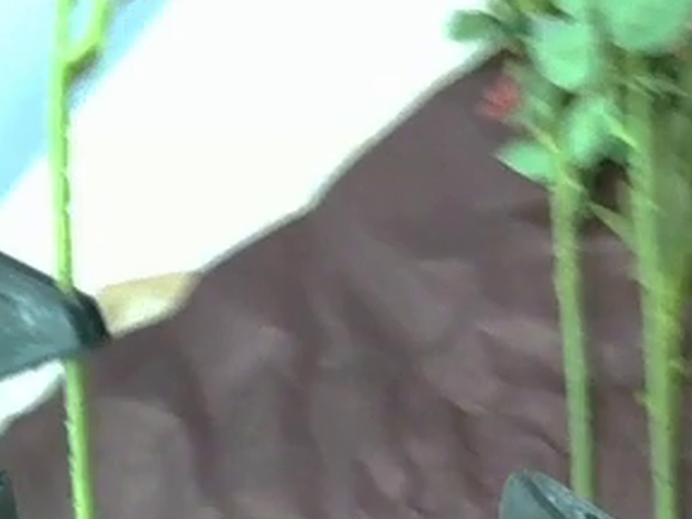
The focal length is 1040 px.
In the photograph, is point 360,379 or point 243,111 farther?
point 243,111

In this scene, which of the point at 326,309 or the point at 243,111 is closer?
the point at 326,309

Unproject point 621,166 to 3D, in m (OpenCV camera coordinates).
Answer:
(0.123, -0.041, 0.481)

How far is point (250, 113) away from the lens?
67.9 cm

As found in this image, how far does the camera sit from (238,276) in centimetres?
58.5

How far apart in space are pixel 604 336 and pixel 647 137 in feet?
0.284

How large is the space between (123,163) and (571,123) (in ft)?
1.175

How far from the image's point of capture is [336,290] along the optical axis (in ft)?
1.792

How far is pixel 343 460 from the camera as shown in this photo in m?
0.478

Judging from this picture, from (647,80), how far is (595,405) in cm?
14.4

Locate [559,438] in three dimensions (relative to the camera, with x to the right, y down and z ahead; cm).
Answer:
(8.8, 7.5, 43.4)

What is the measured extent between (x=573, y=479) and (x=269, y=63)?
0.384 m

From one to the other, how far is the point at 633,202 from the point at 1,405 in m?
0.409

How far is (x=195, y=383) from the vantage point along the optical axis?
547 mm

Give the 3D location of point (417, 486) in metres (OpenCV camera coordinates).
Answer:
(0.031, 0.101, 0.453)

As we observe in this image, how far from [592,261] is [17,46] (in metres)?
0.519

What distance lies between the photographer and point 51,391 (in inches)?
23.13

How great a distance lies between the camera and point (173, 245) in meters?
0.645

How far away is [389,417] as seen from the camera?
1.579ft

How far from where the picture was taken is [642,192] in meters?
0.444
